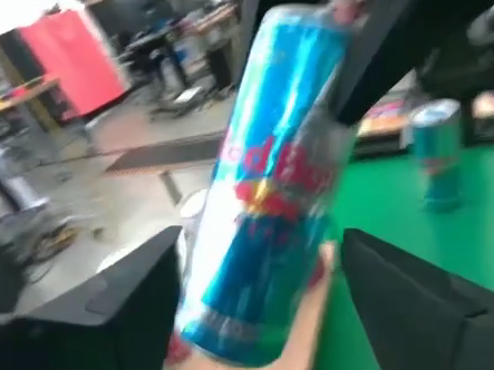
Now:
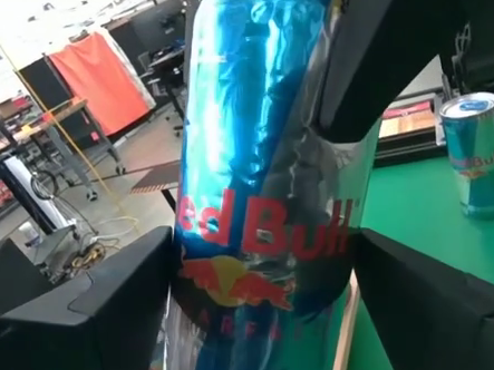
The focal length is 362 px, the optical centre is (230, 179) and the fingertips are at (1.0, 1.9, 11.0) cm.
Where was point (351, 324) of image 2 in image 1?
[325, 298]
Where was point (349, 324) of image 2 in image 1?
[323, 298]
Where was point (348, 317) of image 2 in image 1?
[324, 290]
